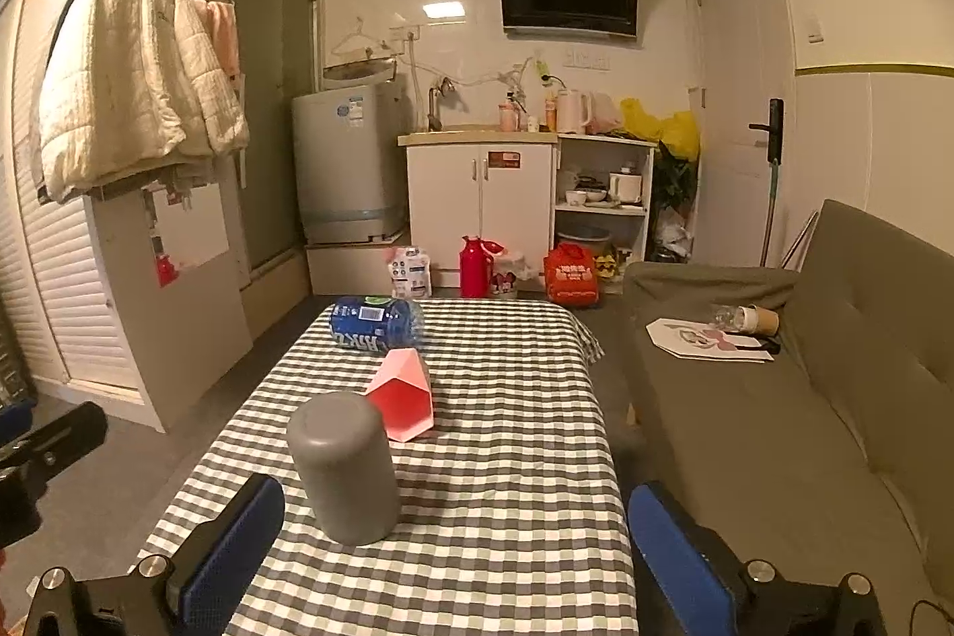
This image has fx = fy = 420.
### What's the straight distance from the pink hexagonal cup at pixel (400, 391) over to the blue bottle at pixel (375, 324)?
15.9 cm

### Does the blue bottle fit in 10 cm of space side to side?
yep

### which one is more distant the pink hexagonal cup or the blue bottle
the blue bottle

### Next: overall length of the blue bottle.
12.2 cm

